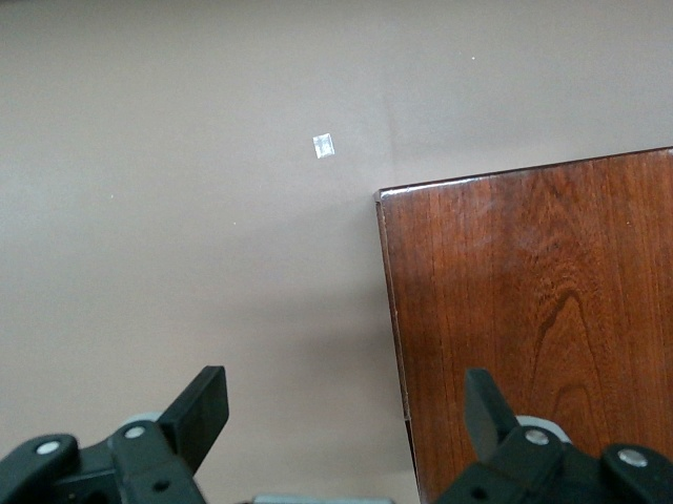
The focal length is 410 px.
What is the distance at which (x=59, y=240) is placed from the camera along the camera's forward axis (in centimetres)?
59.5

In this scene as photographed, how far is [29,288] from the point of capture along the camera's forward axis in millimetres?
607

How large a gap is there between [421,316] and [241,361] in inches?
13.34

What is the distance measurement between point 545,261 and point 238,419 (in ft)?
1.608

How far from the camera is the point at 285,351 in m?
0.600

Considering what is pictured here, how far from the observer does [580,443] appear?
37.7 centimetres

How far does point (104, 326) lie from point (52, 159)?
0.832ft

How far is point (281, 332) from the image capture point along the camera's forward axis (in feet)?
1.956

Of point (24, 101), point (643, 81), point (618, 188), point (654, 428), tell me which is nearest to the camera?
point (618, 188)

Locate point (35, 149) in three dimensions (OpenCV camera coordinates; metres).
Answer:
(-0.437, -0.154, 0.579)

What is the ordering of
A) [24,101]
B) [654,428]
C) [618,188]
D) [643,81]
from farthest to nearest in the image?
1. [24,101]
2. [643,81]
3. [654,428]
4. [618,188]

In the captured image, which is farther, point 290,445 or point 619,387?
point 290,445

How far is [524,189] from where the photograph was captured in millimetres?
351

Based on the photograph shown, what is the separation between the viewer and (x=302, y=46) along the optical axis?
0.542 metres

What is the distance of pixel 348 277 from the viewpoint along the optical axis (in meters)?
0.581

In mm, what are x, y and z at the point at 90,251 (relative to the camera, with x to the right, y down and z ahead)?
(-366, -8, 595)

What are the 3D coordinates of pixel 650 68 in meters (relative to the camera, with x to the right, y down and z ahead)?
(0.402, -0.244, 0.524)

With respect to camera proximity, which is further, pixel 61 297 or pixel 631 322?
pixel 61 297

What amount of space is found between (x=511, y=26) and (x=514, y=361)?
431mm

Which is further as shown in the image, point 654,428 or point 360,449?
point 360,449

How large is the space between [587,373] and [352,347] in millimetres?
307

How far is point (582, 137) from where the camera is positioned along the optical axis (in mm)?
540

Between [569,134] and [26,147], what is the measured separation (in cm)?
75.7
